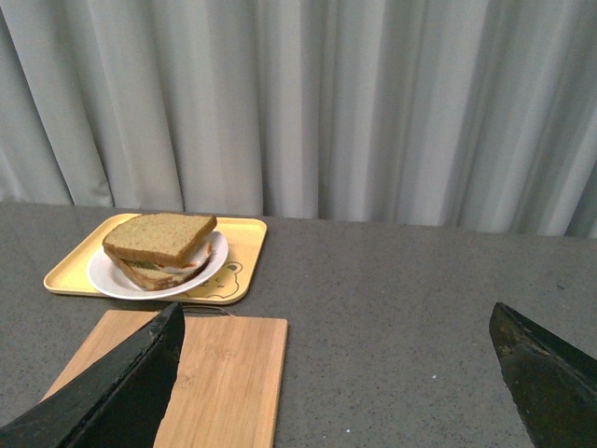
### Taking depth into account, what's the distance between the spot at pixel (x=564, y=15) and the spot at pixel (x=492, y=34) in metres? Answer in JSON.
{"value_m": 0.090}

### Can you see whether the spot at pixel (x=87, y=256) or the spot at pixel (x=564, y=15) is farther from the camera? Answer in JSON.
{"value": "spot at pixel (x=87, y=256)"}

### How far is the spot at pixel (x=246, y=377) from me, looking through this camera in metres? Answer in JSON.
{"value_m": 0.389}

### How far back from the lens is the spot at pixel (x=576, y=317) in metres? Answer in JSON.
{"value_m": 0.494}

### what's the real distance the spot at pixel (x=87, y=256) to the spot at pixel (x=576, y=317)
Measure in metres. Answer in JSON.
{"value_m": 0.744}

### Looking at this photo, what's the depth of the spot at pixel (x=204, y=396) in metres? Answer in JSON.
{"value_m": 0.376}

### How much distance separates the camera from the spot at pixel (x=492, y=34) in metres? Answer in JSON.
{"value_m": 0.568}

